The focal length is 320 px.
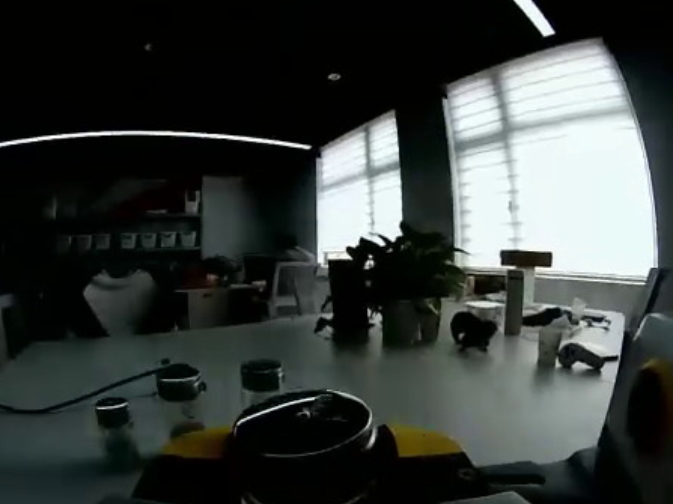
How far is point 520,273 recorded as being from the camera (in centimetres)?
93.4

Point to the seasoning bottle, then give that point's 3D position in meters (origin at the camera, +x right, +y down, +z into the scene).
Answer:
(303,440), at (-0.010, 0.061, 0.089)

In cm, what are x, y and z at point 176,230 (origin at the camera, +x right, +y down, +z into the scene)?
(-244.9, -37.7, 445.6)

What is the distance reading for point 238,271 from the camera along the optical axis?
10.541 ft

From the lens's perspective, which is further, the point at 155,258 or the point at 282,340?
the point at 155,258

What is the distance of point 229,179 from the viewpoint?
5.011m

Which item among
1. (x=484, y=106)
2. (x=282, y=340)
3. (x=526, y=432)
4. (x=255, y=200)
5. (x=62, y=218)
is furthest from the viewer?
(x=255, y=200)

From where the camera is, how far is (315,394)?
111 mm

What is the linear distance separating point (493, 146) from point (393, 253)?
6.350ft

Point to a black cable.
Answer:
(50, 409)

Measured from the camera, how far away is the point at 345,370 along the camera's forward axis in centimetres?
67.3

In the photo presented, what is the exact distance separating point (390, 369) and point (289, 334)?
0.444 metres

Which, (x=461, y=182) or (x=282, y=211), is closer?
(x=461, y=182)

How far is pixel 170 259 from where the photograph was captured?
14.273 feet

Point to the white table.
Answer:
[2, 480]

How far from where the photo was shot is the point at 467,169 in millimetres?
2492

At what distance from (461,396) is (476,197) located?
7.386 feet

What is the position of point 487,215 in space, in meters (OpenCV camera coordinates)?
(1.216, -0.316, 2.350)

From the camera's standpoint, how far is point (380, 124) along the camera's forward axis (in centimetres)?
336.0

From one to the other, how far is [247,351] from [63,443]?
577 millimetres
